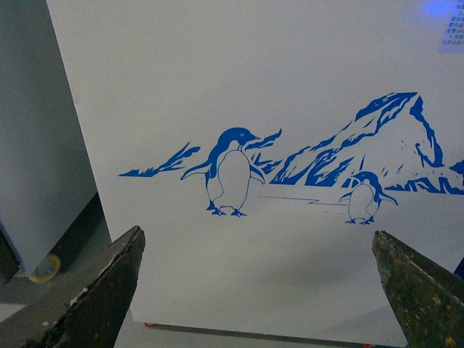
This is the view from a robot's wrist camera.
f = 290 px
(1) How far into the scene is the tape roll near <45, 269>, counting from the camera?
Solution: Approximately 65.4 centimetres
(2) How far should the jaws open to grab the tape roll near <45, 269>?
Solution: Approximately 4.5 centimetres
